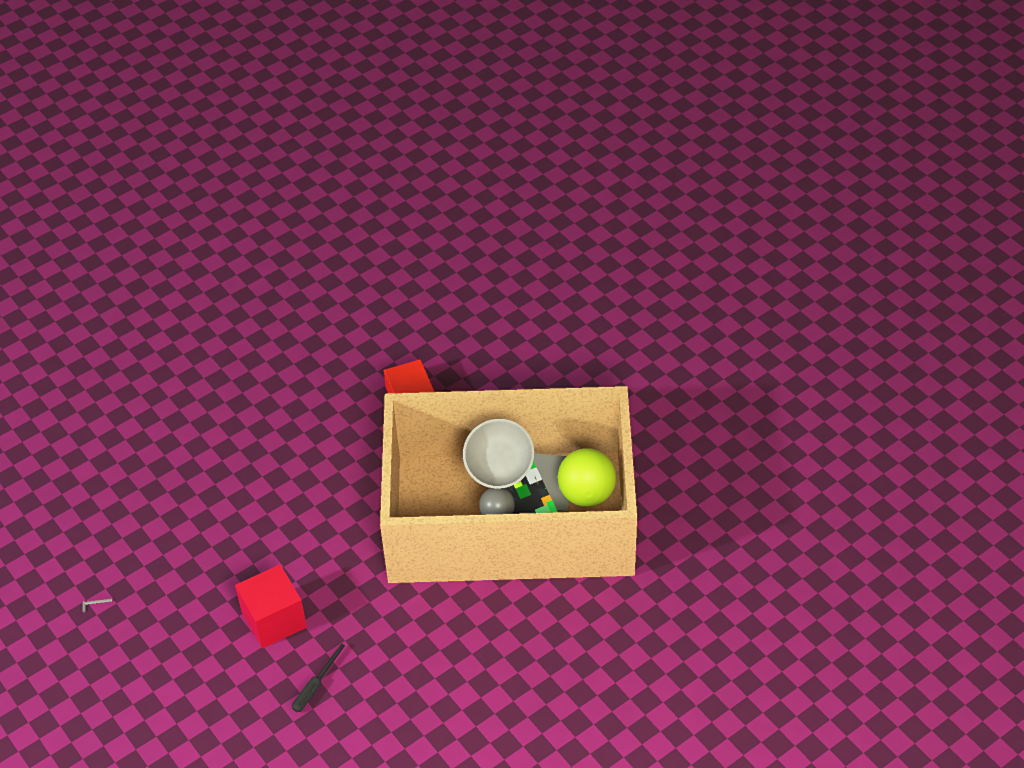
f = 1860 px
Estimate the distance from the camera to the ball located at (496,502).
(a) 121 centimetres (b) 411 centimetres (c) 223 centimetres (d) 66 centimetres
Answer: (c) 223 centimetres
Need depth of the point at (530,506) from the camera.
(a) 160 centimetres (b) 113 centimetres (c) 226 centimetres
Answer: (c) 226 centimetres
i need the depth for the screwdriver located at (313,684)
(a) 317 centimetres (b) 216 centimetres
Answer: (b) 216 centimetres
